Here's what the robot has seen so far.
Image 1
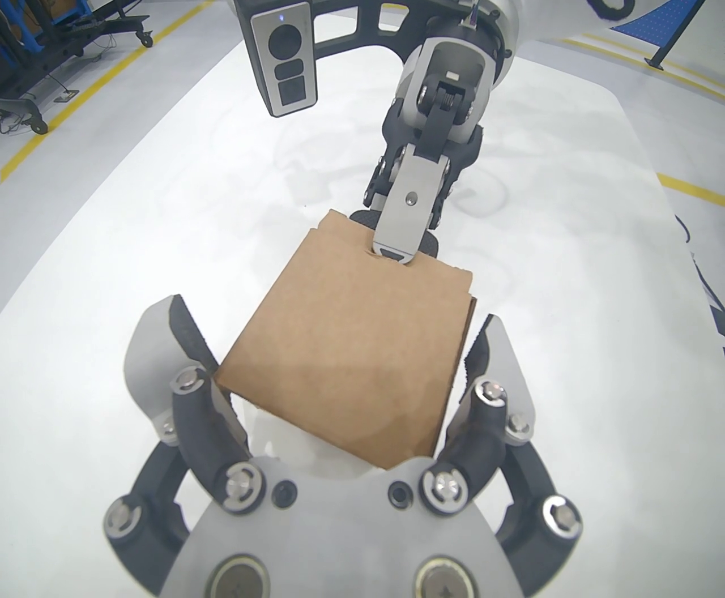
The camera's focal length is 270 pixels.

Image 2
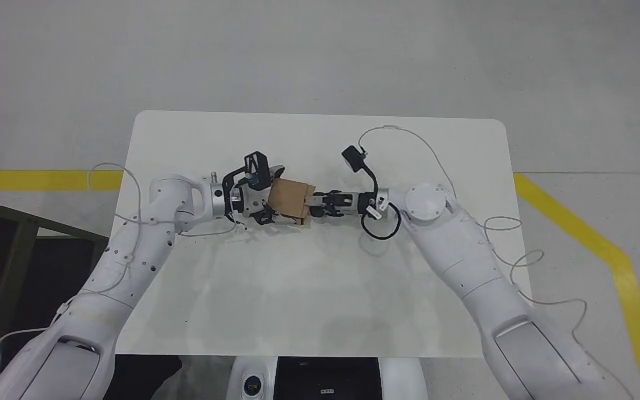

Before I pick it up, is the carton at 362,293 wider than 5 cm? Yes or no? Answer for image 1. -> Yes
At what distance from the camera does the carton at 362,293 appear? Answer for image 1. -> 12 cm
